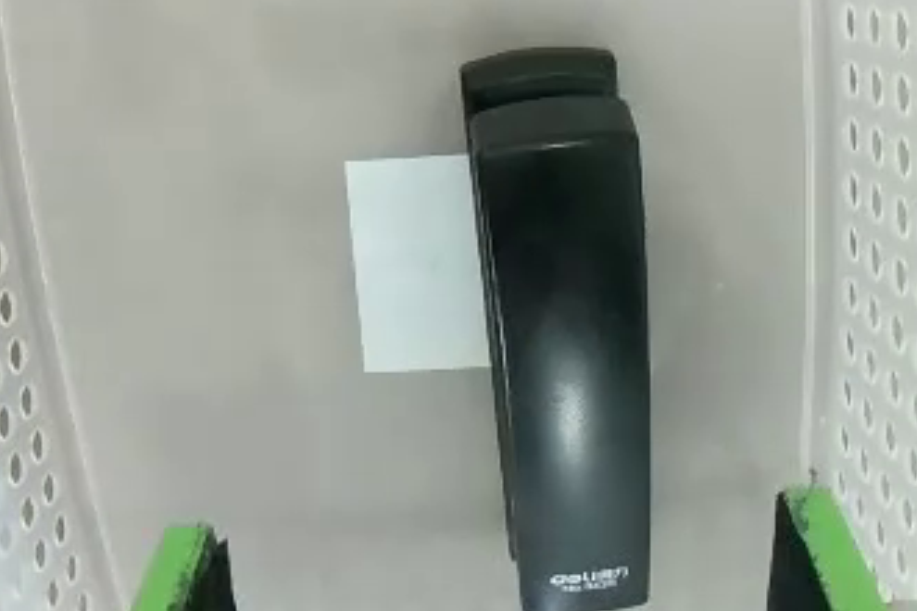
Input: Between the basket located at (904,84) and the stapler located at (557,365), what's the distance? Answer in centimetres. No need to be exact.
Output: 9 centimetres
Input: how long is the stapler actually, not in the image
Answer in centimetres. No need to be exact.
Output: 12 centimetres
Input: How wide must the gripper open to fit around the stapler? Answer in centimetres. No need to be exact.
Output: 3 centimetres
